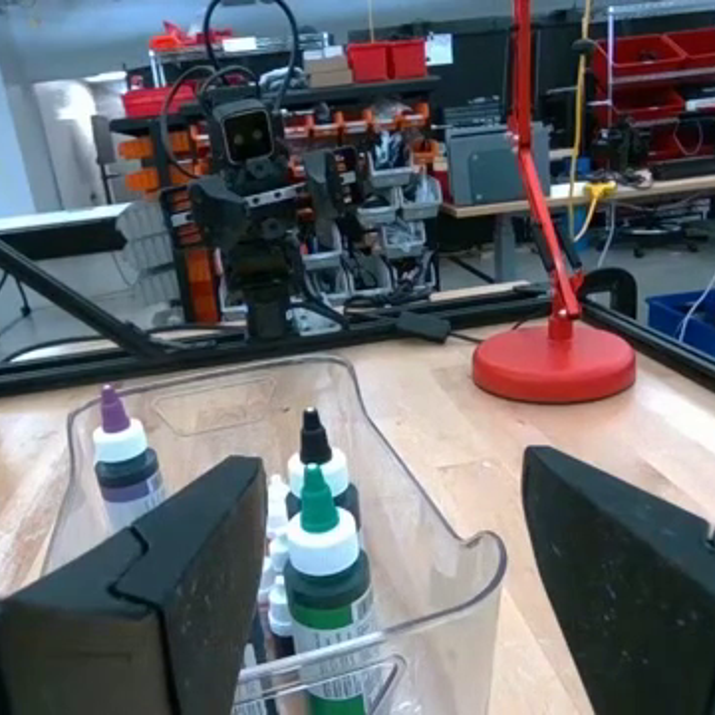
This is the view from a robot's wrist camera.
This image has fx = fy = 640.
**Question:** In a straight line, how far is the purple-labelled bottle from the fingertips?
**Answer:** 237 millimeters.

